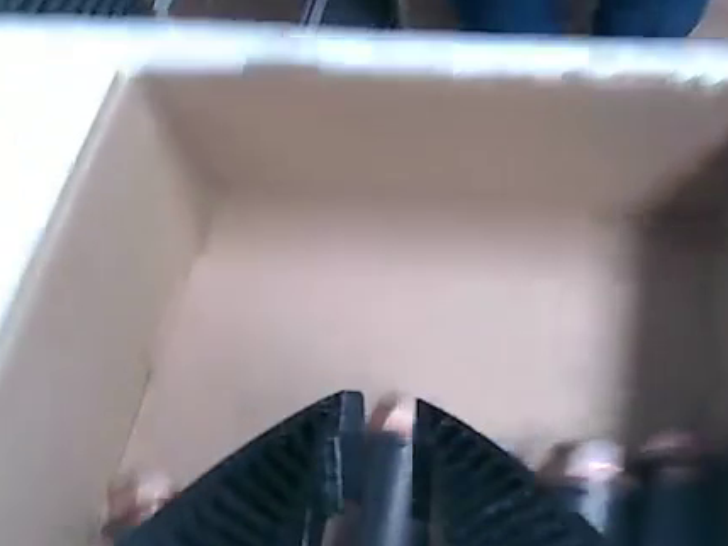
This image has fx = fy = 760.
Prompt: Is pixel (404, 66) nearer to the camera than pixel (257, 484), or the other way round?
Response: pixel (257, 484)

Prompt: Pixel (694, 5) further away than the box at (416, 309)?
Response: yes

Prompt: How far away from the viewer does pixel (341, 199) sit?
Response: 21.2 cm

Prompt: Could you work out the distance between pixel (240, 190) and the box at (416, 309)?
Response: 6.4 cm

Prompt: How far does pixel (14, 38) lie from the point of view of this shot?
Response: 28.7 cm

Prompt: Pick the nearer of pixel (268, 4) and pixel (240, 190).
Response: pixel (240, 190)

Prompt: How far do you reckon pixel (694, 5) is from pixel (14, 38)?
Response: 76.5 cm

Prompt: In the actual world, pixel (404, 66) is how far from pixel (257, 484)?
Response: 9.9 cm

